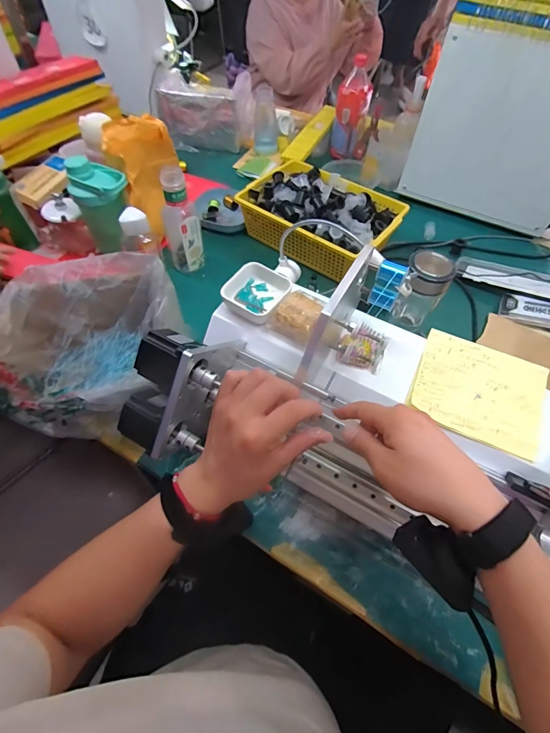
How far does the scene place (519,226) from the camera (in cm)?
89.9

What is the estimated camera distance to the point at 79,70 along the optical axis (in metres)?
0.942

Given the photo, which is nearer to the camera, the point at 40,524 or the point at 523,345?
the point at 523,345

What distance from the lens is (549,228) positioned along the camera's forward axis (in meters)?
0.864

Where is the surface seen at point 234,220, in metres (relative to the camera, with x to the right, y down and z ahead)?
(-0.102, -0.365, 0.924)

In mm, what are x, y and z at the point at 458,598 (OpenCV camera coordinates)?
(149, 188, 299)

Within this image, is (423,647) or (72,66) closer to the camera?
(423,647)

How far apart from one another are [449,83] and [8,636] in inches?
43.38

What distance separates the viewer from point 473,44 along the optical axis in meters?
0.706

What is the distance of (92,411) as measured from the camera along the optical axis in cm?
52.2

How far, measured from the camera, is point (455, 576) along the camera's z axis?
0.966 ft

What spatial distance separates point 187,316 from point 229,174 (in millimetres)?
711

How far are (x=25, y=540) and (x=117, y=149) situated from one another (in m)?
1.355

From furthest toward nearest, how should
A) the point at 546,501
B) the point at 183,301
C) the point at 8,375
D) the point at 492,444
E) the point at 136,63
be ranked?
the point at 136,63 > the point at 183,301 > the point at 8,375 > the point at 492,444 > the point at 546,501

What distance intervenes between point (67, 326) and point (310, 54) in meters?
1.658

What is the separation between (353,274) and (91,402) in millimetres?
392

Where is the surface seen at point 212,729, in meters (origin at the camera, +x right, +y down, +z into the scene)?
(-0.051, 0.296, 0.302)

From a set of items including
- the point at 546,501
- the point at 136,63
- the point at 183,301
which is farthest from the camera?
the point at 136,63

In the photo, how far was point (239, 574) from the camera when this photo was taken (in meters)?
0.649

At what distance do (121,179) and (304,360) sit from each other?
1.931 ft

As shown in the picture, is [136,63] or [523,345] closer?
[523,345]

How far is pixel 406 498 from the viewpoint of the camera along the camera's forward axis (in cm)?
30.7

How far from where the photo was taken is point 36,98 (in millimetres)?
879
